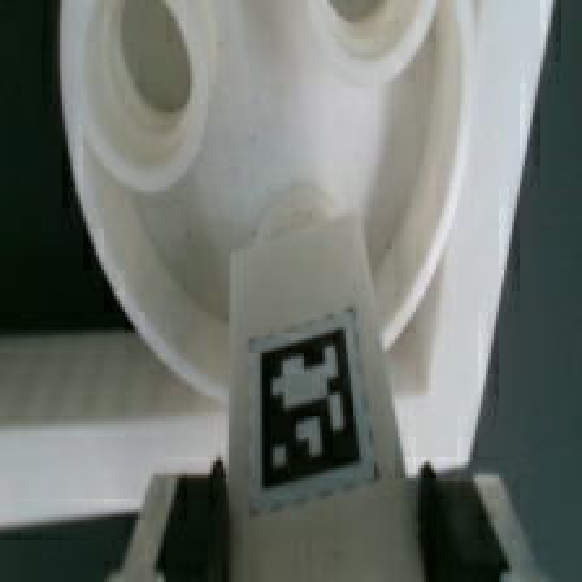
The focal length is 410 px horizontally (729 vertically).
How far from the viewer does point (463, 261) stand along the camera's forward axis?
0.125 metres

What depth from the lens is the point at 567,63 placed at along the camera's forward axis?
0.474 ft

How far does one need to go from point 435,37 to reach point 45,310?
13.7 cm

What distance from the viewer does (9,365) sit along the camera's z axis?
13.4 centimetres

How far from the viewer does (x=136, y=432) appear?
127 mm

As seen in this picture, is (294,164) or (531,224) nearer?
(294,164)

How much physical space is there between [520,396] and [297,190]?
0.386ft

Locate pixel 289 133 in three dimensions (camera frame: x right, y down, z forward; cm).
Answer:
(-0.2, -2.8, 13.1)

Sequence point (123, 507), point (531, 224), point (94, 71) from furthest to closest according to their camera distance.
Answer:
point (531, 224) → point (123, 507) → point (94, 71)

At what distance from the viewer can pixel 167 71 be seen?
0.402 ft

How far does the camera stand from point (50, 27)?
0.121 meters

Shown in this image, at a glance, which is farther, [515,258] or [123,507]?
[515,258]

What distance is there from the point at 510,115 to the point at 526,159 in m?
0.045

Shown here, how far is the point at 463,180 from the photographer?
0.118 meters

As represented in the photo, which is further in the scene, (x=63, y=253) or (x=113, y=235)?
(x=63, y=253)

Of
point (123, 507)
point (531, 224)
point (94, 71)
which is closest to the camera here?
point (94, 71)

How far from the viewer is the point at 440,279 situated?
0.127m

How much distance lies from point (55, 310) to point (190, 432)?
0.056m

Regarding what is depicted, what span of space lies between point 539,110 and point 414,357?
0.222ft

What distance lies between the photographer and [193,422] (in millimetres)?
130

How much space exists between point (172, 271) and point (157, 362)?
0.071 ft

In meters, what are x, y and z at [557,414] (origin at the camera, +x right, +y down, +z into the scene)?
(0.119, 0.033, 0.187)

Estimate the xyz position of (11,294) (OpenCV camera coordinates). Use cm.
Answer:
(-9.6, 0.2, 14.0)
